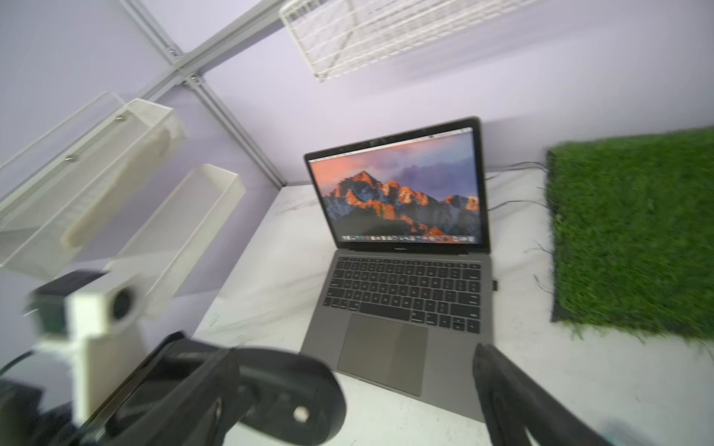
Input: With respect to the gripper, is the laptop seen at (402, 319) located on the left or on the right?
Output: right
Input: how far forward along the gripper's axis is the laptop relative to the finger tips
(in centimetres) Number only.
Output: 23.1
